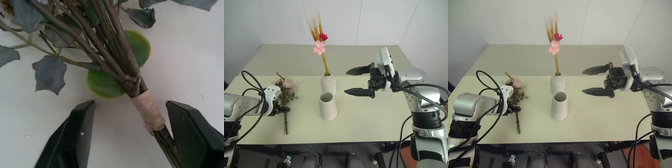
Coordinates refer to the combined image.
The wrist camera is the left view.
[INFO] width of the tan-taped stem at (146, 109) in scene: 1.2 cm.
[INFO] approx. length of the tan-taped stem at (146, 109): 2.6 cm.
